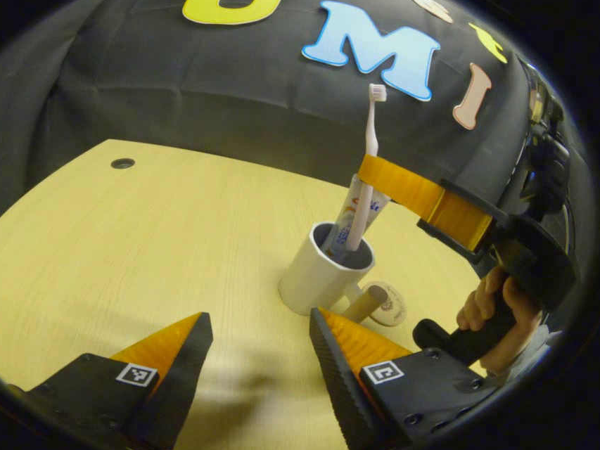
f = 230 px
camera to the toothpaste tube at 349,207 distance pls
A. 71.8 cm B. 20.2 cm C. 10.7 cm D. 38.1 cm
B
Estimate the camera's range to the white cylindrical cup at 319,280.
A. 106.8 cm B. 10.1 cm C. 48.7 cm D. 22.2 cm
D
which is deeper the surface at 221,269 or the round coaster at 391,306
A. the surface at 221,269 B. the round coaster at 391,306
B
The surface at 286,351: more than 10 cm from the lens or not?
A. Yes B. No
A
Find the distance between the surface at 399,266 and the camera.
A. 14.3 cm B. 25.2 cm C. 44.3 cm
C
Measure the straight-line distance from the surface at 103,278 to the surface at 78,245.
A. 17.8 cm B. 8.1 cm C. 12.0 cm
B
